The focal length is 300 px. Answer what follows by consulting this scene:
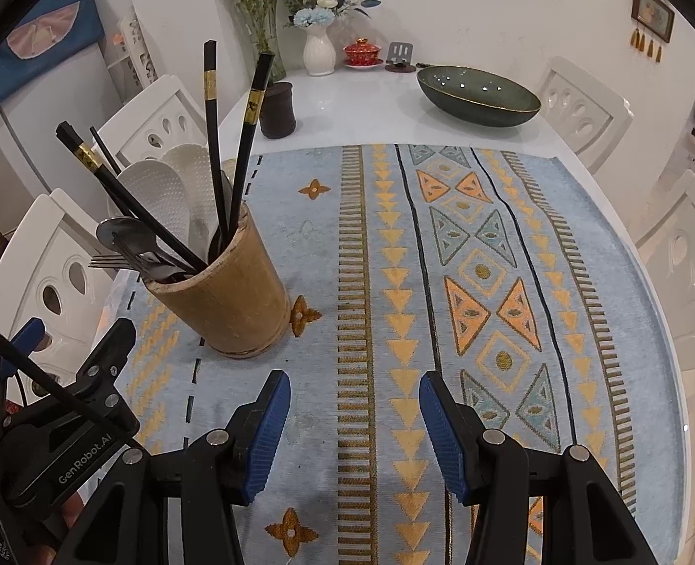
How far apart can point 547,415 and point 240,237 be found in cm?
28.8

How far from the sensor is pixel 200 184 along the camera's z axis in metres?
0.197

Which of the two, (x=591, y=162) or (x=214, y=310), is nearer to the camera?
(x=214, y=310)

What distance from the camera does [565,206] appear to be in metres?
0.354

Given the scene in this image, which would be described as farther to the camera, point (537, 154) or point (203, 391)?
point (537, 154)

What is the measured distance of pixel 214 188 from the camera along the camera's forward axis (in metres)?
0.183

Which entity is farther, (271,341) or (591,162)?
(591,162)

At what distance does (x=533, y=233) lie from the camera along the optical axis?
1.067 feet

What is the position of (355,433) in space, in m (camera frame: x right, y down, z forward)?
(0.006, 0.121, 0.221)

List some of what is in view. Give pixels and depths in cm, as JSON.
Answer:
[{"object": "dark green bowl", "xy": [478, 96], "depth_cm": 52.9}, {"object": "red lidded cup", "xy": [363, 52], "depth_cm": 66.8}, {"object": "tan bamboo utensil holder", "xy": [231, 297], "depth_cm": 19.8}, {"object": "patterned blue cloth", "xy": [397, 297], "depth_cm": 28.9}, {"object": "dark lidded cup", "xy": [277, 110], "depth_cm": 45.9}]

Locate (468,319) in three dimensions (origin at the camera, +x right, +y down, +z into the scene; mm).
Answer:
(116, 34, 271)

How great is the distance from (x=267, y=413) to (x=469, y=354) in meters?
0.212

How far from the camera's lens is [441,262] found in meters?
0.310

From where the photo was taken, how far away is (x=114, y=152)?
14.90 inches

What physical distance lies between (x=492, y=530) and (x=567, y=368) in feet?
0.866

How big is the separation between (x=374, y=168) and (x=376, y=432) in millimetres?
350

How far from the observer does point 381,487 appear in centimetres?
19.4

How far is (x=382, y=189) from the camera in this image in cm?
39.0
